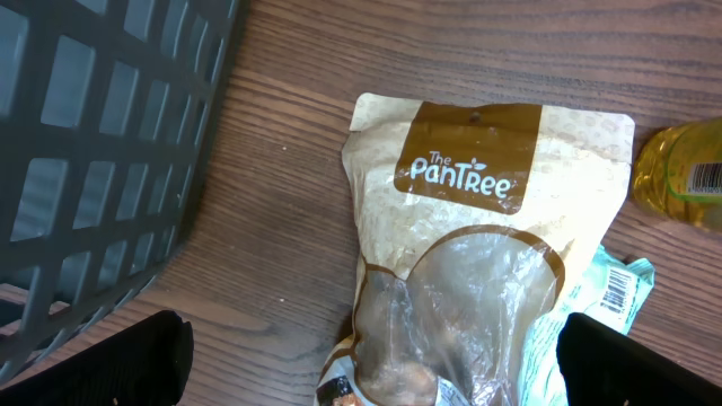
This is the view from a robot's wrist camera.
> Does the left side of the frame lie nearer to the barcode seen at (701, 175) than the right side does?
No.
> If the camera turned toward the teal packet seen at (607, 297) and badly overshot, from which edge of the view would the teal packet seen at (607, 297) leave, left or right?
Left.
> Swinging the camera left or right would put the tan PanTree snack bag seen at (490, 182) farther from the centre of view. Which is it?
Left.
> When the barcode is dragged toward the photo's centre, which side of it trails, left or right?
Right.
